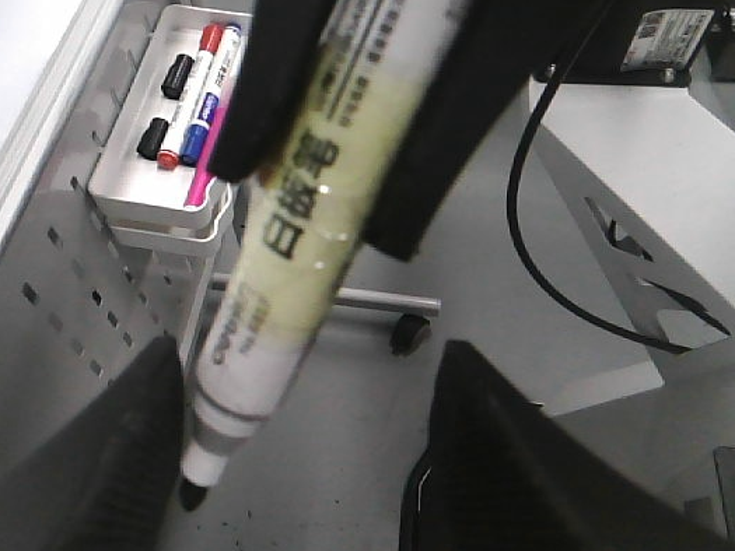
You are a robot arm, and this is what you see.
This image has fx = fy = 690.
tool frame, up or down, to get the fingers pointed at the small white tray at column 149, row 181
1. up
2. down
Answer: 2
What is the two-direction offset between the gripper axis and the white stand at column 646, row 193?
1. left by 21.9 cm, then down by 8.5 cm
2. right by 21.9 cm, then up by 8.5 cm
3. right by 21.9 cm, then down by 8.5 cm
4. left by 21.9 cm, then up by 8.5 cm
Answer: 3
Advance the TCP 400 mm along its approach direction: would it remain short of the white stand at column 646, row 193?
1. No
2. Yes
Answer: 1
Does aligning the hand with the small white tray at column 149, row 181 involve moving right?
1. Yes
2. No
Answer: 2
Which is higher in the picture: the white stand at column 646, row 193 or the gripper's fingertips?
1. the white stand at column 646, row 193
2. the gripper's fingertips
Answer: 1
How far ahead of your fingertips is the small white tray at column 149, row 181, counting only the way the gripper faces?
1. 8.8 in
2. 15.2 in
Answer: 2
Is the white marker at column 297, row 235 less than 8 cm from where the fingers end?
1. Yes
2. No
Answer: 1
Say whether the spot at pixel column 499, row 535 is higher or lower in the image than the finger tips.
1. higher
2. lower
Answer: 2
